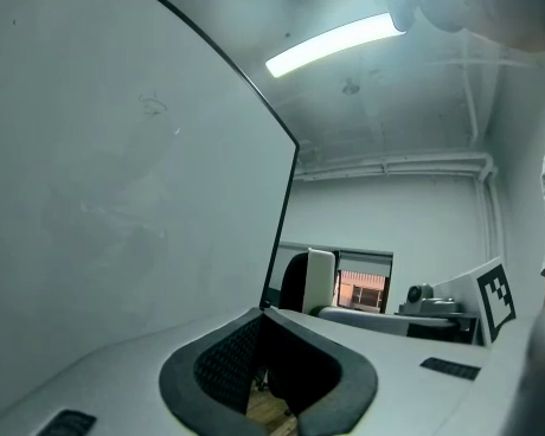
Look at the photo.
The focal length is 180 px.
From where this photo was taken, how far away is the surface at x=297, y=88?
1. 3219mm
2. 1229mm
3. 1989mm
3.
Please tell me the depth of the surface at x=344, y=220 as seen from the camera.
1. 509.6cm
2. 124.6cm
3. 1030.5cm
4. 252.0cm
4.
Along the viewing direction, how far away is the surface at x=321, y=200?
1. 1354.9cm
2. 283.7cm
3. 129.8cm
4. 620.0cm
2.
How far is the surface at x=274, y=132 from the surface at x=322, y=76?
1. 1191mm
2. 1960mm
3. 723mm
2.
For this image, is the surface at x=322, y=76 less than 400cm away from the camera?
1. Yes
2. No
1.
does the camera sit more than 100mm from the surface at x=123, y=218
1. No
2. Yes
2.
